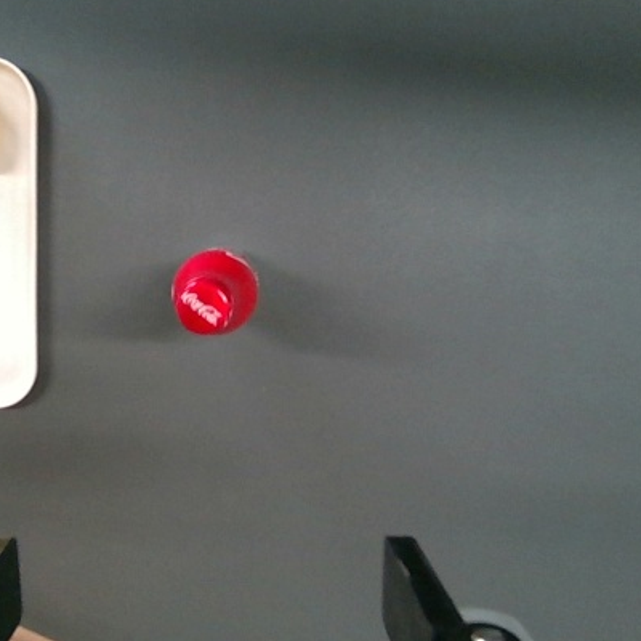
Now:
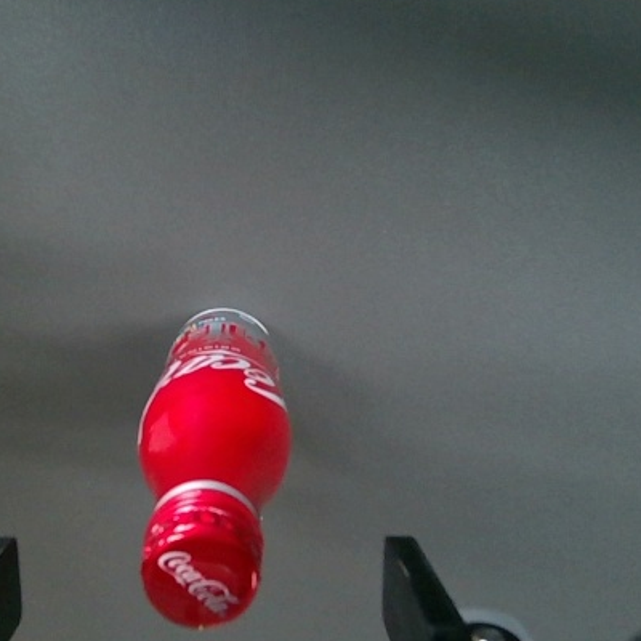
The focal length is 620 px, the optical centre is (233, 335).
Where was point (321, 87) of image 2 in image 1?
[261, 101]
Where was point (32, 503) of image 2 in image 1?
[110, 394]
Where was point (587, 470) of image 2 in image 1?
[477, 329]
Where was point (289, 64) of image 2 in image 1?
[240, 90]
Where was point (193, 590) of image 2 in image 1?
[199, 313]
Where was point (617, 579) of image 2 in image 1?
[515, 406]
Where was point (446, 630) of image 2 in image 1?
on the gripper
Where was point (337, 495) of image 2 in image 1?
[310, 365]
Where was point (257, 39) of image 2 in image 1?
[218, 78]
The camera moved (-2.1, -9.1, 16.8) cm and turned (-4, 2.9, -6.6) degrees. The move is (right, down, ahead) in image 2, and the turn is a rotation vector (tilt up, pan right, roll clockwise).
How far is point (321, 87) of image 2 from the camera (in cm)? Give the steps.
Same point in image 1: (261, 101)
Lens distortion: small
With the camera's turn undone = (261, 101) rotated by (4, -2.9, 6.6) degrees = (260, 54)
Disparity in x = 260 - 321 = -61 px
Pixels from centre = 260 - 233 = 27 px
Depth = (focal length * move right - pixels from centre * move ahead) / disparity = (620 * (-2.1) - 27 * 16.8) / (-61) = (-1302 - 453.6) / (-61) = -1755.6 / (-61) = 28.8 cm
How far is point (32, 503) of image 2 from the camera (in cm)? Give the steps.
Same point in image 1: (110, 394)
Lens distortion: small
With the camera's turn undone = (110, 394) rotated by (4, -2.9, 6.6) degrees = (74, 335)
Disparity in y = 335 - 503 = -168 px
Pixels from centre = 335 - 335 = 0 px
Depth = (focal length * move down - pixels from centre * move ahead) / disparity = (620 * (-9.1) - 0 * 16.8) / (-168) = (-5642 - 0) / (-168) = -5642 / (-168) = 33.6 cm
